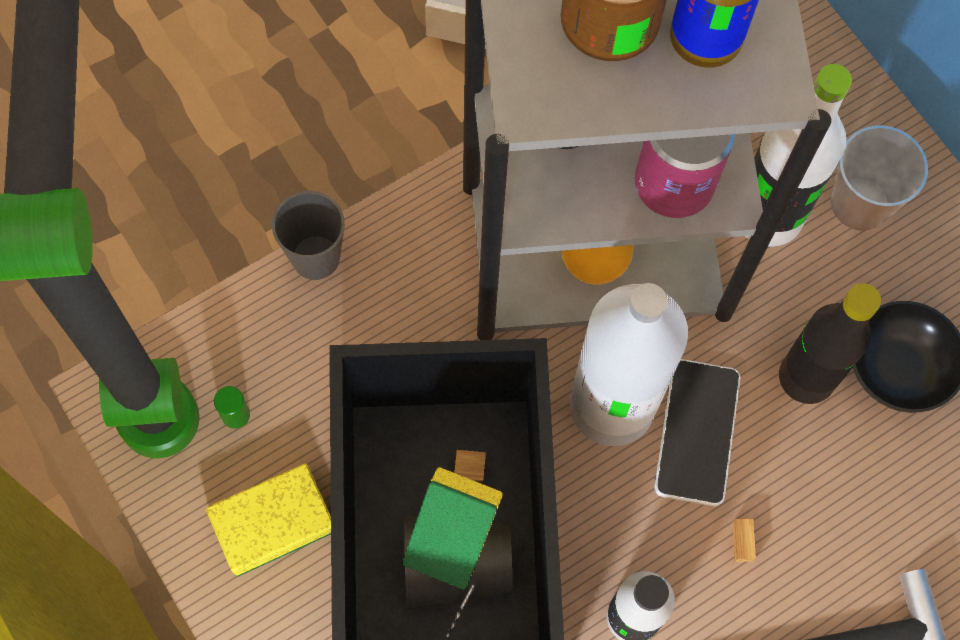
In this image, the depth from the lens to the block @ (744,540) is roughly 5 ft.
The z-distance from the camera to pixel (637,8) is 4 ft.
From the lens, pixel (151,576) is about 8 ft away.
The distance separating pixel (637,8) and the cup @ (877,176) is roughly 2 ft.
